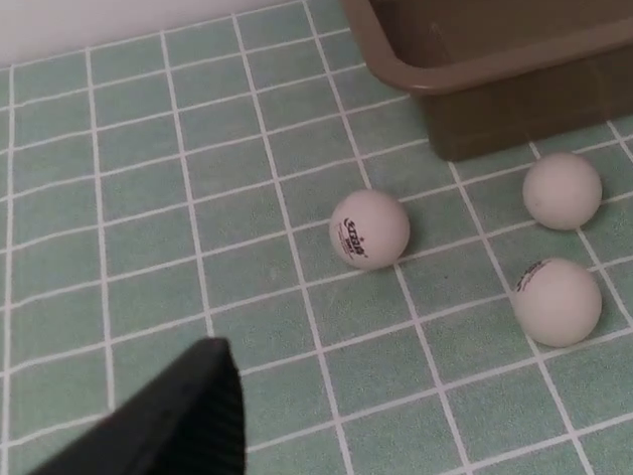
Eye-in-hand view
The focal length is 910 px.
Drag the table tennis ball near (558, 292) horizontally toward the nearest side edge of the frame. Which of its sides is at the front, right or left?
right
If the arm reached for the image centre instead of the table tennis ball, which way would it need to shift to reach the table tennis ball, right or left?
right
